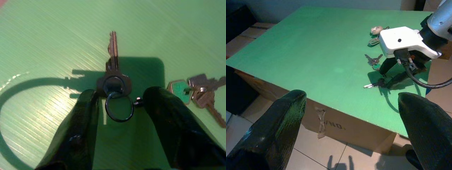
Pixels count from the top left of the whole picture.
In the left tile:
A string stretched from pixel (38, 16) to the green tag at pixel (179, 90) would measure one hundred twenty-seven millimetres.
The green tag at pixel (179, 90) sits one hundred thirteen millimetres from the camera.
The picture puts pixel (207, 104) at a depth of one hundred twelve millimetres.
